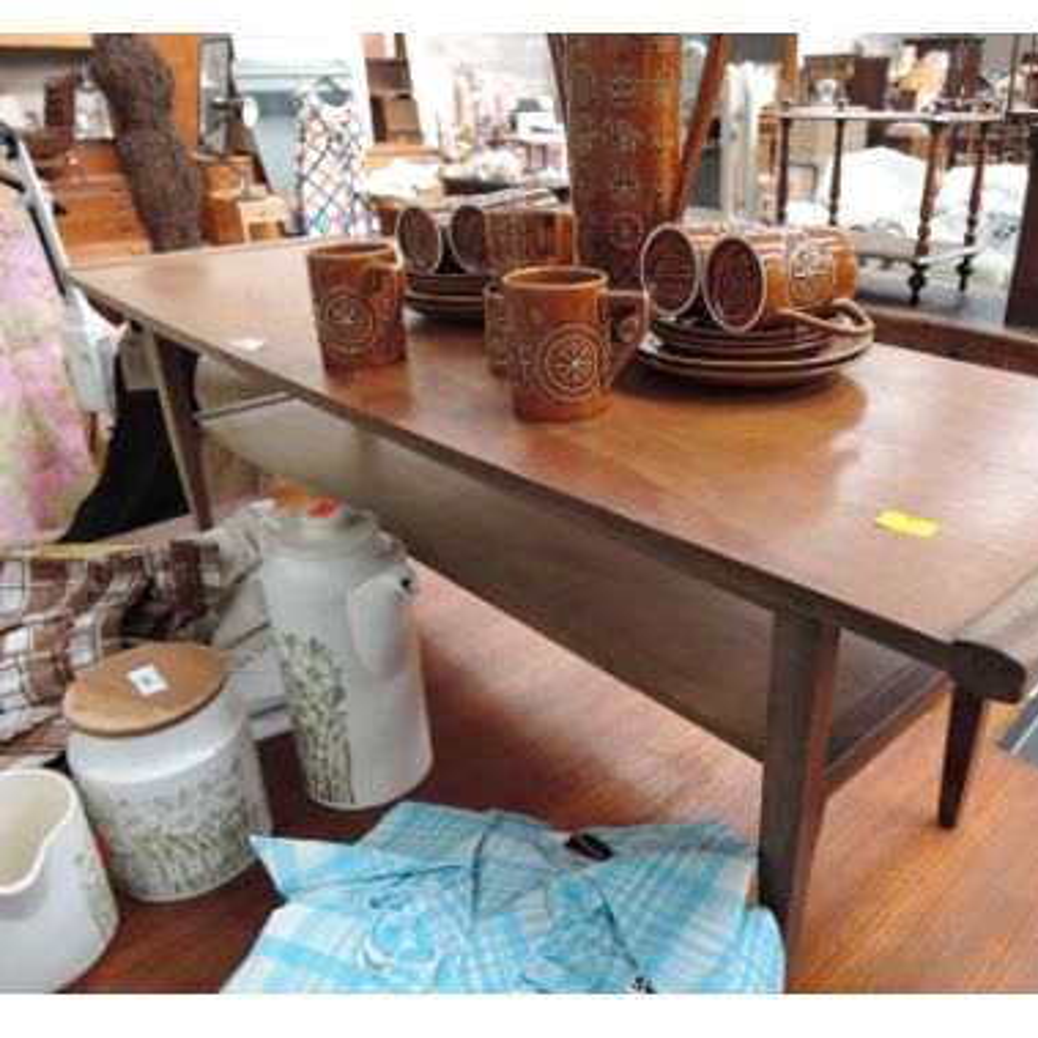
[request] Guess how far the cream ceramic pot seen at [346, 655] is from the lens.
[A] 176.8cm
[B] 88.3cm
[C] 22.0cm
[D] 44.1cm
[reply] [B] 88.3cm
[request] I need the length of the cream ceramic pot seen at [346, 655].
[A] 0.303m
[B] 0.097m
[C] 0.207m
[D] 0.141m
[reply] [C] 0.207m
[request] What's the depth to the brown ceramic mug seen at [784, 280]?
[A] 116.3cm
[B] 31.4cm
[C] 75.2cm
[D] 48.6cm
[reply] [C] 75.2cm
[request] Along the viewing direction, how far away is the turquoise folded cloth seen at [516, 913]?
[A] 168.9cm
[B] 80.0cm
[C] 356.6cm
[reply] [B] 80.0cm
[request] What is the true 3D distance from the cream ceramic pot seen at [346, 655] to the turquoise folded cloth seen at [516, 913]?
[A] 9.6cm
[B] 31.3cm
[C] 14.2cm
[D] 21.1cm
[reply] [D] 21.1cm
